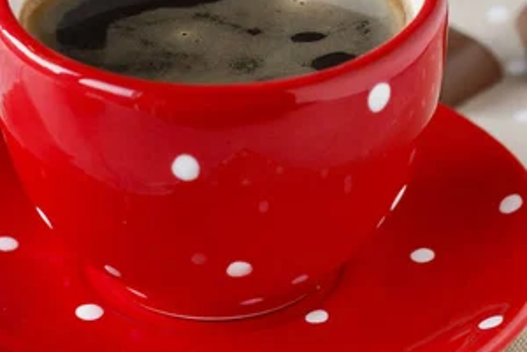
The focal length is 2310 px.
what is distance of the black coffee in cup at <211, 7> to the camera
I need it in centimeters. Approx. 48.9 centimeters
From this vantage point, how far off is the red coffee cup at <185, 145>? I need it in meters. Approx. 0.447 meters
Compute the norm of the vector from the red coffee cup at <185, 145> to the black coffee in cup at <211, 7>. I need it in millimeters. Approx. 49 millimeters
